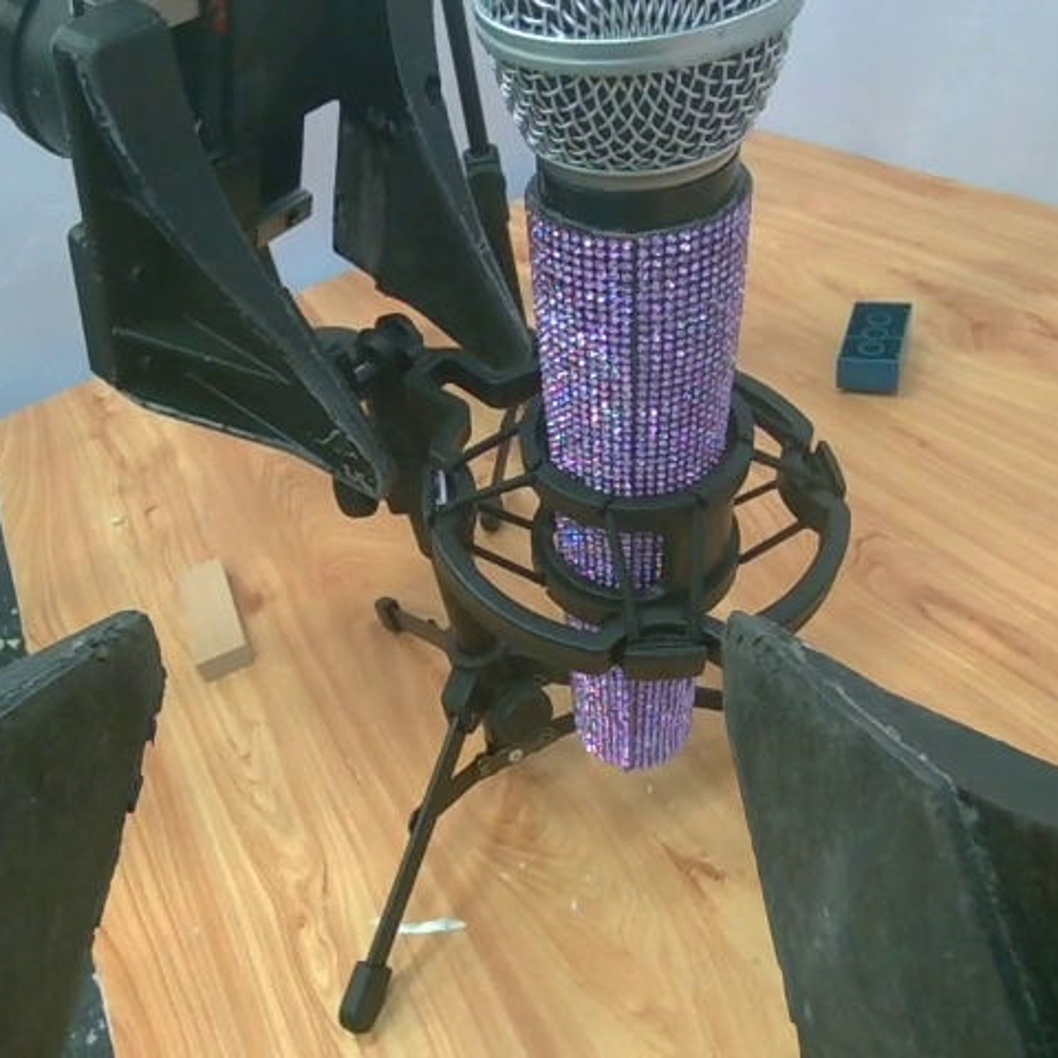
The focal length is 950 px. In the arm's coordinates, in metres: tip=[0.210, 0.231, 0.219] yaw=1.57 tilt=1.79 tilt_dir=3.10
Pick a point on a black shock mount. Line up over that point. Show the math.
Black shock mount: pixel (627, 563)
Spot straight below the gripper: below the image
Offset right in the image ≈ 0.034 m
Offset up in the image ≈ 0.054 m
Image right, in the arm's axes = (cos(yaw), sin(yaw)) = (cos(1.57), sin(1.57)) = (0.001, 1.000)
Image up, in the arm's axes = (-sin(yaw), cos(yaw)) = (-1.000, 0.001)
Move = offset right × image right + offset up × image up = 0.034 × (0.001, 1.000) + 0.054 × (-1.000, 0.001) = (-0.054, 0.034) m
New position = tip + move = (0.210, 0.231) + (-0.054, 0.034) = (0.156, 0.265) m
Distance to move = √((-0.054)² + 0.034²) = 0.064 m
Already lined up (within 0.02 m)? 0.064 ≥ 0.02, so no
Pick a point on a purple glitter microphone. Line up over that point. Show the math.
Purple glitter microphone: pixel (638, 375)
Spot straight below the gripper: below the image
Offset right in the image ≈ 0.040 m
Offset up in the image ≈ 0.052 m
Image right, in the arm's axes = (cos(yaw), sin(yaw)) = (cos(1.57), sin(1.57)) = (0.001, 1.000)
Image up, in the arm's axes = (-sin(yaw), cos(yaw)) = (-1.000, 0.001)
Move = offset right × image right + offset up × image up = 0.040 × (0.001, 1.000) + 0.052 × (-1.000, 0.001) = (-0.052, 0.040) m
New position = tip + move = (0.210, 0.231) + (-0.052, 0.040) = (0.158, 0.271) m
Distance to move = √((-0.052)² + 0.040²) = 0.066 m
Already lined up (within 0.02 m)? 0.066 ≥ 0.02, so no
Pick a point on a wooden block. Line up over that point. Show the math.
Wooden block: pixel (208, 616)
Spot straight below the gripper: below the image
Offset right in the image ≈ -0.167 m
Offset up in the image ≈ 0.239 m
Image right, in the arm's axes = (cos(yaw), sin(yaw)) = (cos(1.57), sin(1.57)) = (0.001, 1.000)
Image up, in the arm's axes = (-sin(yaw), cos(yaw)) = (-1.000, 0.001)
Move = offset right × image right + offset up × image up = -0.167 × (0.001, 1.000) + 0.239 × (-1.000, 0.001) = (-0.239, -0.167) m
New position = tip + move = (0.210, 0.231) + (-0.239, -0.167) = (-0.029, 0.064) m
Distance to move = √((-0.239)² + (-0.167)²) = 0.292 m
Already lined up (within 0.02 m)? 0.292 ≥ 0.02, so no
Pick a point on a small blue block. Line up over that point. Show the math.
Small blue block: pixel (871, 344)
Spot straight below the gripper: below the image
Offset right in the image ≈ 0.193 m
Offset up in the image ≈ 0.364 m
Image right, in the arm's axes = (cos(yaw), sin(yaw)) = (cos(1.57), sin(1.57)) = (0.001, 1.000)
Image up, in the arm's axes = (-sin(yaw), cos(yaw)) = (-1.000, 0.001)
Move = offset right × image right + offset up × image up = 0.193 × (0.001, 1.000) + 0.364 × (-1.000, 0.001) = (-0.364, 0.193) m
New position = tip + move = (0.210, 0.231) + (-0.364, 0.193) = (-0.154, 0.424) m
Distance to move = √((-0.364)² + 0.193²) = 0.412 m
Already lined up (within 0.02 m)? 0.412 ≥ 0.02, so no
